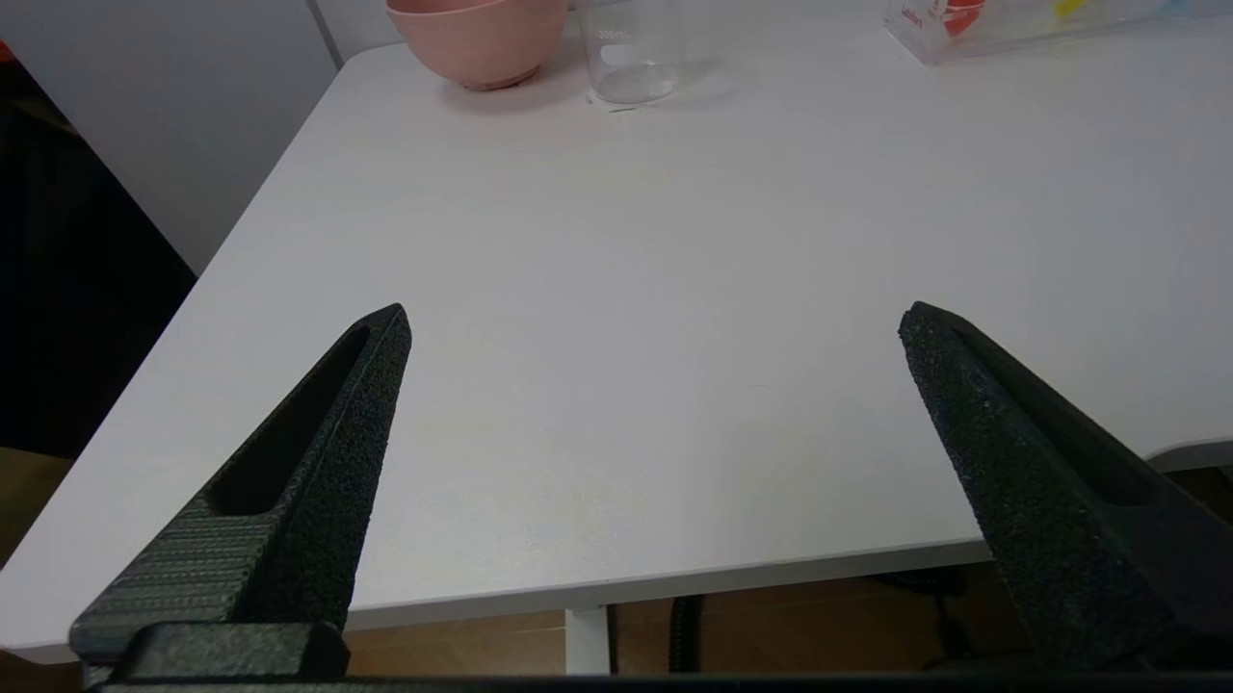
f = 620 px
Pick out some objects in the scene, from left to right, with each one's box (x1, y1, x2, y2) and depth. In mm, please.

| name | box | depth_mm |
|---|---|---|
| pink bowl | [386, 0, 567, 90] | 463 |
| clear glass cup | [575, 0, 685, 104] | 440 |

